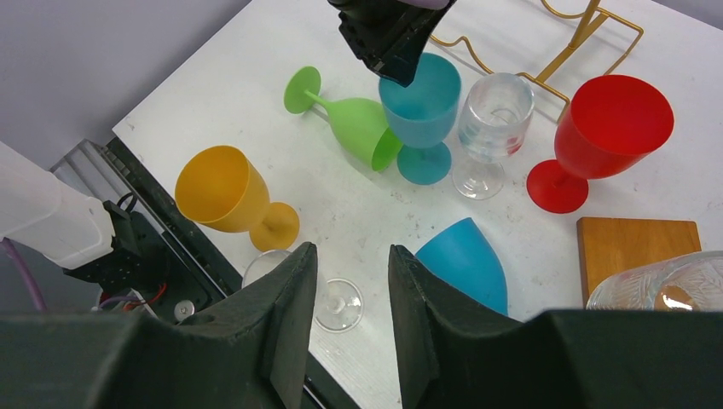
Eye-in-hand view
(1) How much deeper does the spot at (24, 248) sit in the image than the spot at (93, 202)? Answer in centimetres.
Solution: 20.0 centimeters
(2) Checking: how far is the spot at (187, 221) from my camera right now? Answer in centimetres.
Solution: 56.1 centimeters
(3) What is the depth value of the spot at (624, 149)? Answer in centimetres.
Solution: 31.4 centimeters
(4) Of the spot at (73, 85) and the spot at (574, 160), which lies nearer to the camera?
Solution: the spot at (574, 160)
(5) Along the viewing direction, how far away is the spot at (78, 206)? Answer in centimetres.
Solution: 35.7 centimeters
